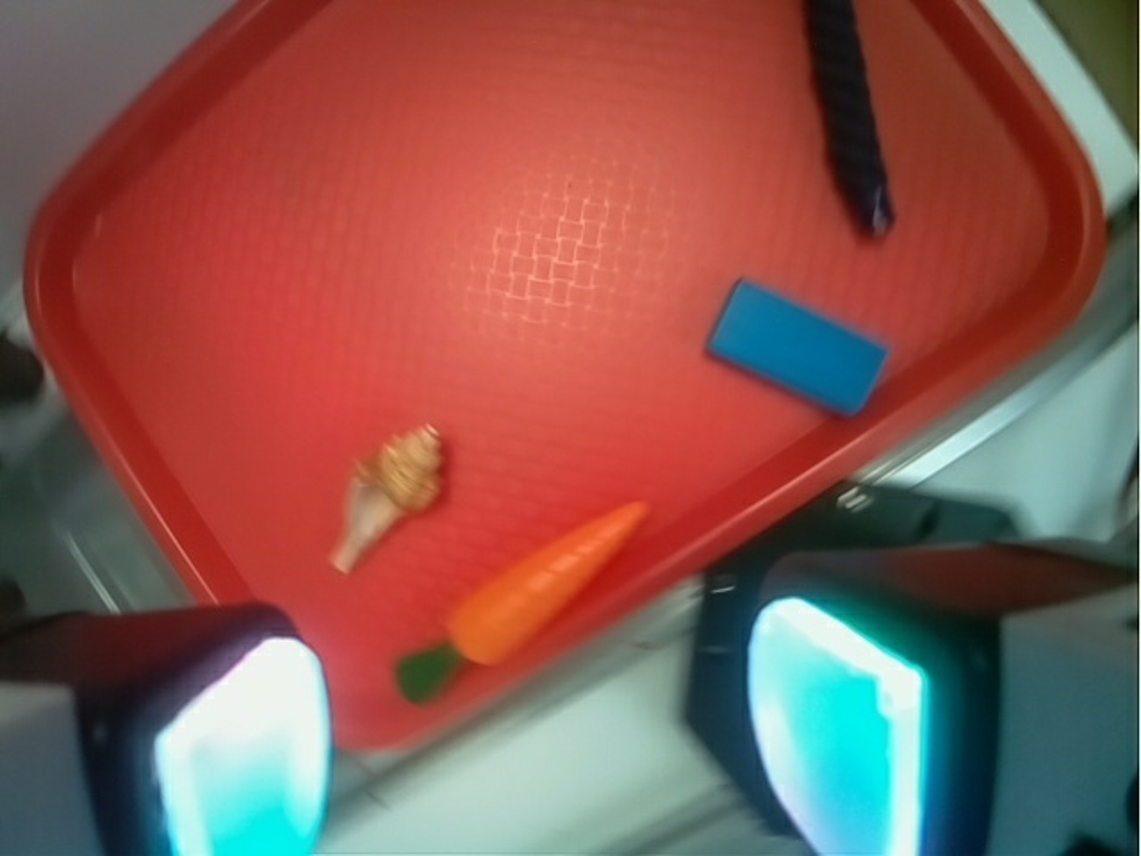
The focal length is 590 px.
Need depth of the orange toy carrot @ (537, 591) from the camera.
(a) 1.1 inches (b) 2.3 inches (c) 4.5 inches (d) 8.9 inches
d
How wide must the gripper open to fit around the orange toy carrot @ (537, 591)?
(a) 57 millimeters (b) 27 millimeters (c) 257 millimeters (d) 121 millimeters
b
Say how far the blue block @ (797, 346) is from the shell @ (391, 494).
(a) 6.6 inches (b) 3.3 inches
a
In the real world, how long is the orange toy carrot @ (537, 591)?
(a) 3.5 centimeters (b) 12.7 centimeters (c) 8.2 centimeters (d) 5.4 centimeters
b
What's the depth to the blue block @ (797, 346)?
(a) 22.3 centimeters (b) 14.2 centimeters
a
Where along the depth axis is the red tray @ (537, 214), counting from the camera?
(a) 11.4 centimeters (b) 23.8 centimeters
b
